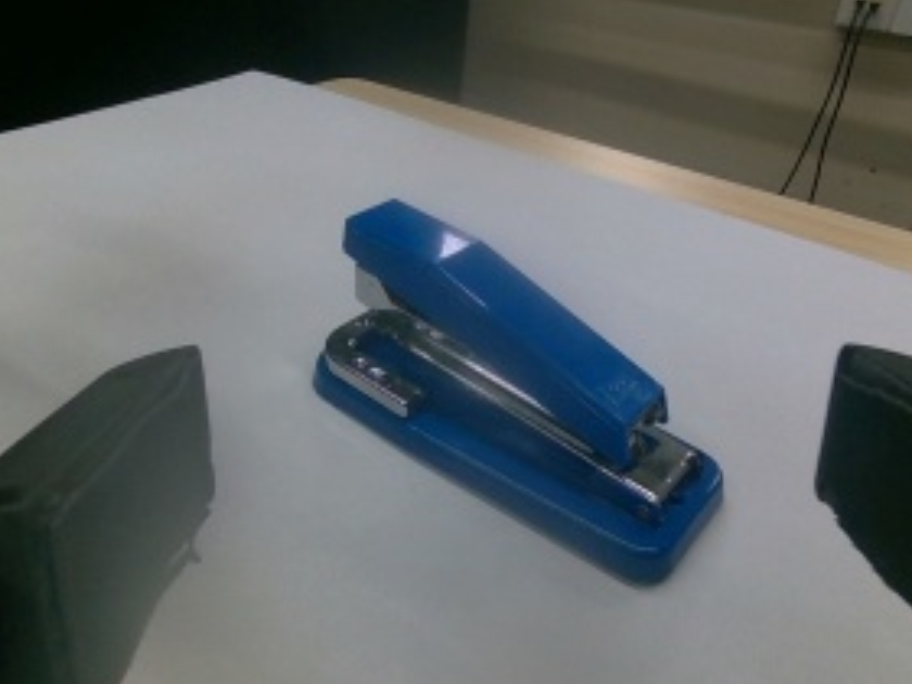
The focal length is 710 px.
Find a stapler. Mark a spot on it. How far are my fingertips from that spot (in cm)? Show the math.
Where the fingertips would meet: pixel (507, 372), depth: about 11.2 cm
Stapler: pixel (513, 372), depth: about 19.9 cm
Forward = object depth - fingertip depth = 19.9 - 11.2 = 8.7 cm
Right of the fingertips: about 0.8 cm
Down from the fingertips: about 0.5 cm
Straight-line distance = sqrt(forward^2 + right^2 + down^2) = sqrt(8.7^2 + 0.8^2 + 0.5^2) = 8.8 cm
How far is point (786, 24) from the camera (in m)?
1.241
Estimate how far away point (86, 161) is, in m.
0.411
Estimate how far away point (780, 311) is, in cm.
29.3
